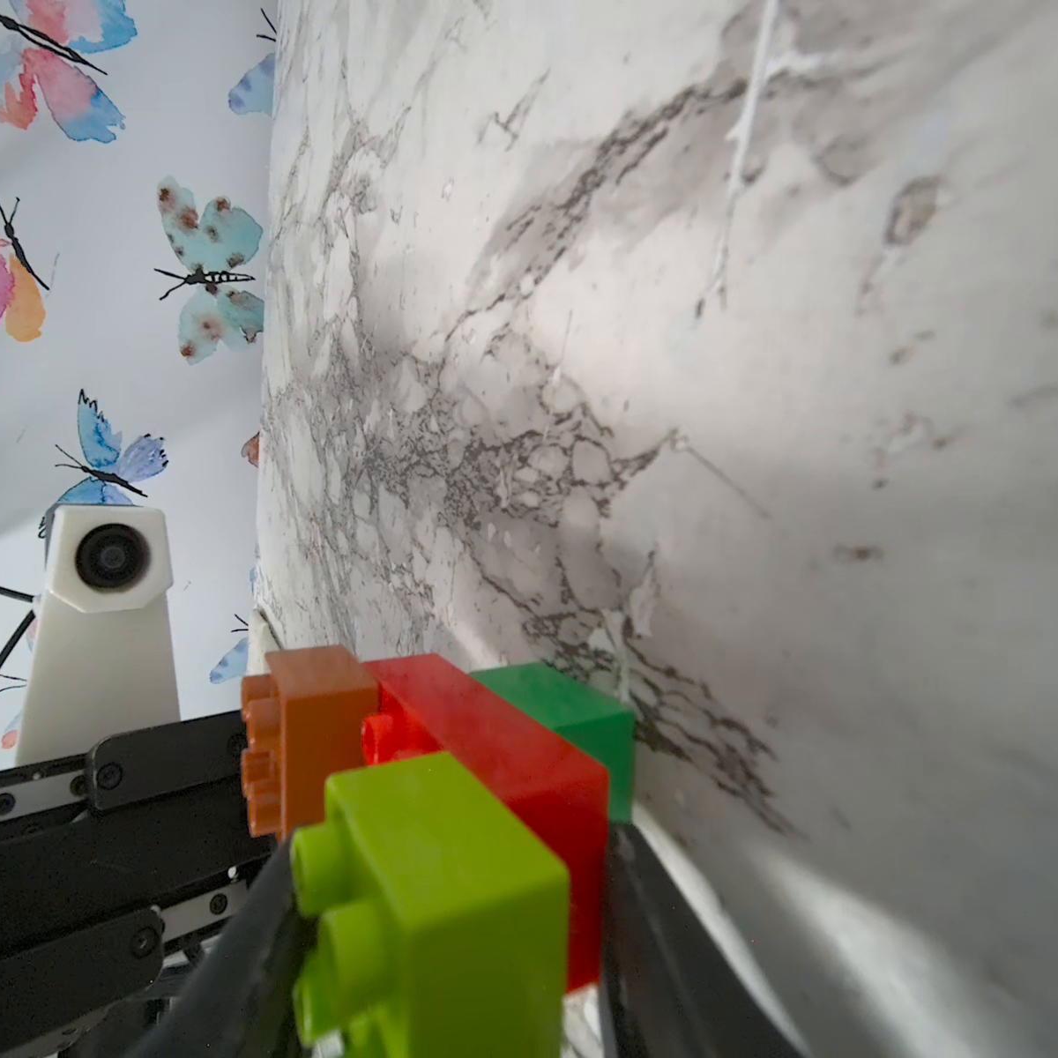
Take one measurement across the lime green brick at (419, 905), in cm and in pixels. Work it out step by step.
Real size ≈ 3.2 cm
Opposite edges: (297, 905), (567, 905)
Size in the image = 567 - 297 = 270 px
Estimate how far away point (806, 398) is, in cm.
8.0
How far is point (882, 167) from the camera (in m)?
0.07
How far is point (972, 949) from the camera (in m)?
0.06
